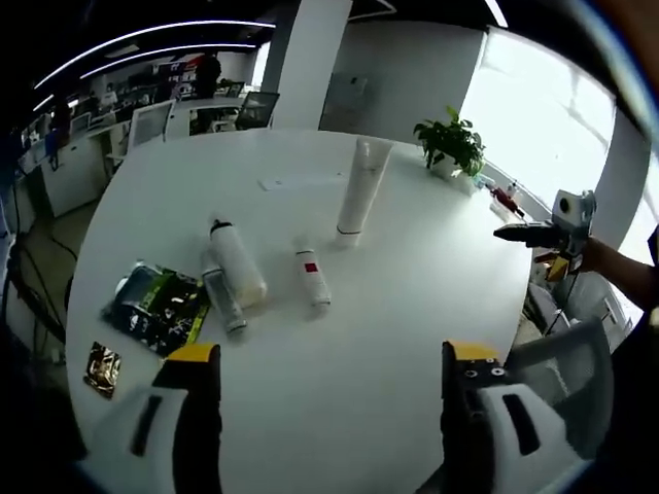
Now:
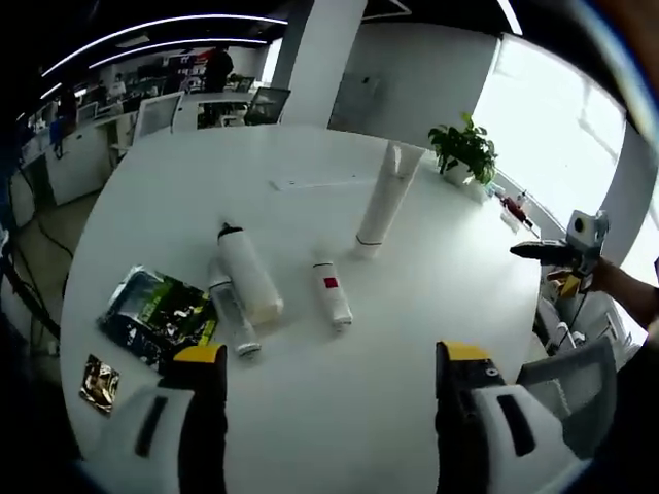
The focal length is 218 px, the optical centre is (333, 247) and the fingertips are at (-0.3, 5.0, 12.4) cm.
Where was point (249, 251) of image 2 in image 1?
[238, 243]
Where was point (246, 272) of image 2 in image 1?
[235, 261]
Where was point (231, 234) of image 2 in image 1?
[221, 228]
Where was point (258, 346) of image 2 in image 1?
[245, 323]
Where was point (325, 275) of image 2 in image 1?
[306, 261]
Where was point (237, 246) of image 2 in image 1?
[227, 239]
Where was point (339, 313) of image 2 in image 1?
[319, 294]
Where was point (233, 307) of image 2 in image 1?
[223, 292]
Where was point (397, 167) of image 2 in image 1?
[367, 160]
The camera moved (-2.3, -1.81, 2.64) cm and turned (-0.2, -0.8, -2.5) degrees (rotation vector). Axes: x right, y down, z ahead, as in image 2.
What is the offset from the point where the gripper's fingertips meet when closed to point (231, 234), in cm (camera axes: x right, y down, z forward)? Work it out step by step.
Match in image 1: (221, 228)
Lens distortion: too large to triangulate
Depth by eye ≈ 25.8 cm
Right of the camera ≈ -13.2 cm
Down from the camera ≈ -1.7 cm
From the fingertips = (right, down, depth) - fingertips = (-13.2, -1.7, 25.8) - (-0.3, 5.0, 12.4) = (-12.9, -6.7, 13.4) cm
Between the fingers? no
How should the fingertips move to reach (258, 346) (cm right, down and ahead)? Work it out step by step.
Match in image 1: (245, 323)
Lens distortion: too large to triangulate
Depth by eye ≈ 18.2 cm
Right of the camera ≈ -7.0 cm
Down from the camera ≈ 9.4 cm
From the fingertips = (right, down, depth) - fingertips = (-7.0, 9.4, 18.2) - (-0.3, 5.0, 12.4) = (-6.7, 4.4, 5.8) cm
Between the fingers? no
